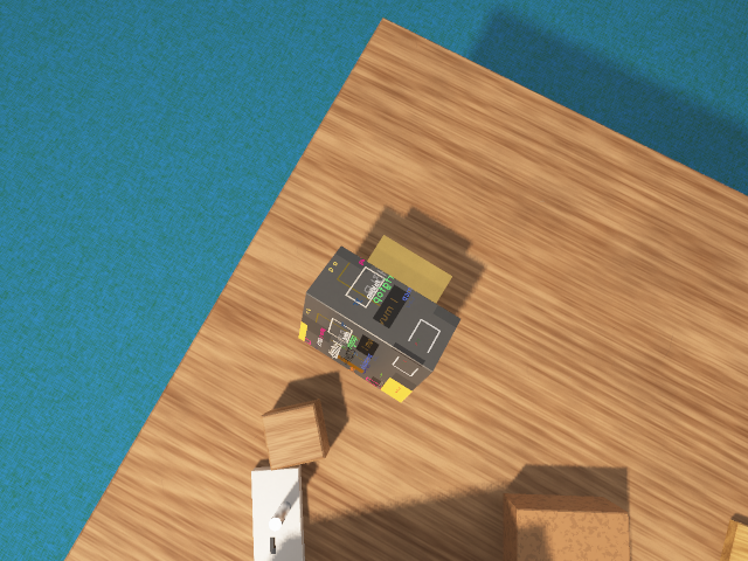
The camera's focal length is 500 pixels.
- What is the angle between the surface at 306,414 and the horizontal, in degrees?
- 1 deg.
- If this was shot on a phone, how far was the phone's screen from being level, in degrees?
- 8 deg.
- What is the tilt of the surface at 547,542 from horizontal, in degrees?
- 0 deg.
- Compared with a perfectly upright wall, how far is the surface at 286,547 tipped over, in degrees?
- 90 deg.
